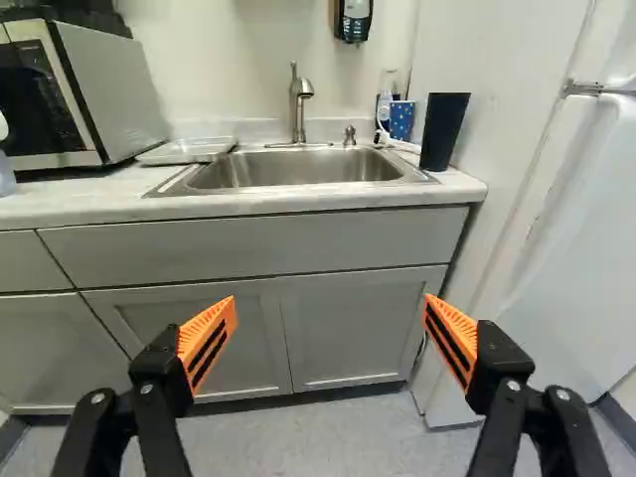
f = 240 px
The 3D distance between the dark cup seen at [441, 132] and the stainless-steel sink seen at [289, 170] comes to 21.0 in.
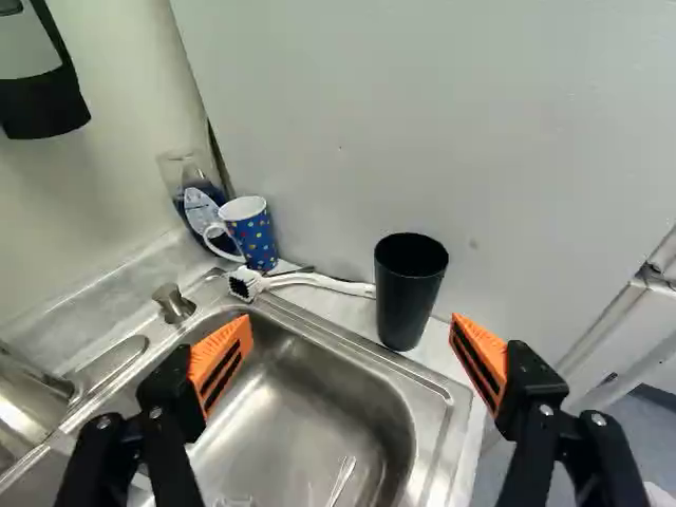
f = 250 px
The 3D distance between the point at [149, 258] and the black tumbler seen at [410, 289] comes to 19.2 in.
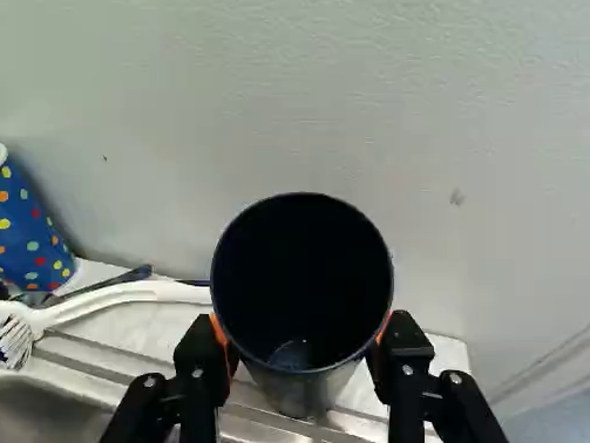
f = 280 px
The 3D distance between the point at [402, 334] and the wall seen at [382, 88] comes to 5.1 in.
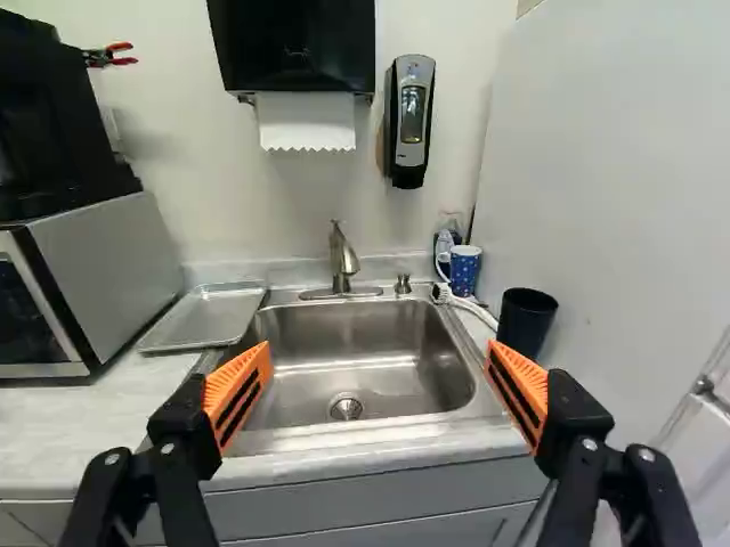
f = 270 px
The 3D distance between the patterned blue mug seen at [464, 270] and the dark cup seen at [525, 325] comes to 13.1 in.
